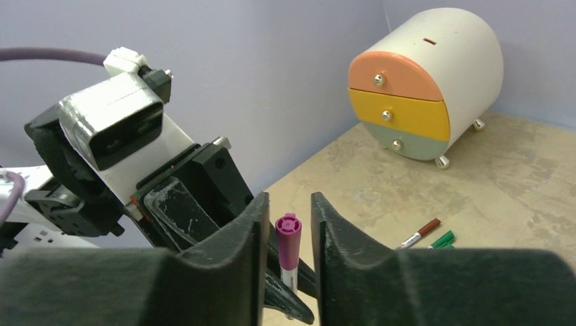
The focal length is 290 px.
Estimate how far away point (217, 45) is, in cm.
64.0
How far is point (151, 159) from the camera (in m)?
0.18
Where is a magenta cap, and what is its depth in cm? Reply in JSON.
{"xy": [289, 224], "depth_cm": 14.0}
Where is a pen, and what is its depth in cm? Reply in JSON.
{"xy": [426, 229], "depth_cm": 49.2}
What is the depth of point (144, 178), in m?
0.18
